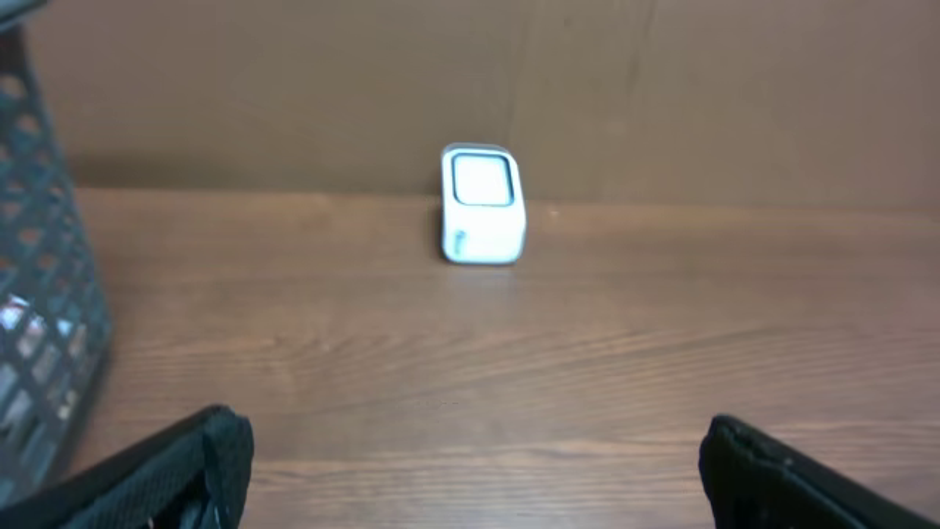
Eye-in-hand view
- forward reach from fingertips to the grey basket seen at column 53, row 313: 17.8 centimeters
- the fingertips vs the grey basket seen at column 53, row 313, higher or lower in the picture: Lower
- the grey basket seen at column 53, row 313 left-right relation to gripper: Left
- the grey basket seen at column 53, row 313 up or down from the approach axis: Down
